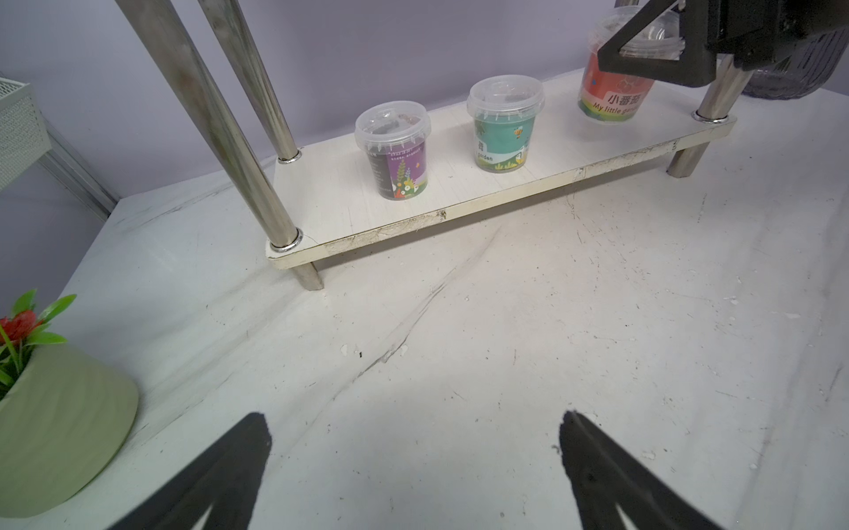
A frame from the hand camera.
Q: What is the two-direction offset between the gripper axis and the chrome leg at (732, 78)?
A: 30.4 centimeters right and 10.6 centimeters up.
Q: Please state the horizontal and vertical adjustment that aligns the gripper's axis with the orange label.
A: 16.9 centimeters right and 9.3 centimeters up.
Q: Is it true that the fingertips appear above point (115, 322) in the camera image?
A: No.
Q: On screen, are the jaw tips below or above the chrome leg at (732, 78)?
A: Below.
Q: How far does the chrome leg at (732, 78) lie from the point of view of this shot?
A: 28.7 centimeters.
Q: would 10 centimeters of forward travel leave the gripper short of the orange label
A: Yes.
